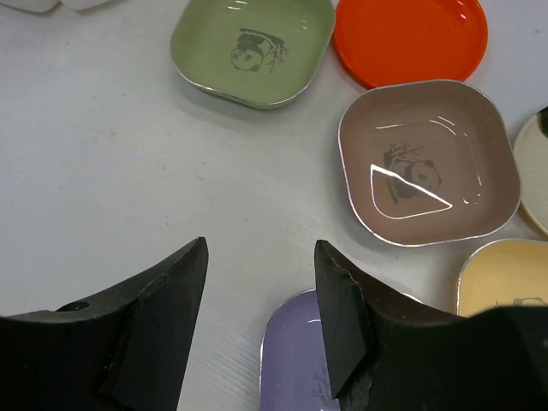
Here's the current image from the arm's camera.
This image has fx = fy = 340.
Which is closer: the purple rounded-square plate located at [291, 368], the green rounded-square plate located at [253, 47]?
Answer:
purple rounded-square plate
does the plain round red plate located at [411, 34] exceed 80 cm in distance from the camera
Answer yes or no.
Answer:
no
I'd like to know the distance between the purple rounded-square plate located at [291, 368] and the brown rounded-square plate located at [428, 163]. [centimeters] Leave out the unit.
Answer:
22.4
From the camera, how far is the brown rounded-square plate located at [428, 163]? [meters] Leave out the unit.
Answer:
0.315
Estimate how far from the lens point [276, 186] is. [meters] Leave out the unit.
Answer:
0.317
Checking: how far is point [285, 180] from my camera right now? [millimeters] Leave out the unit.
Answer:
318
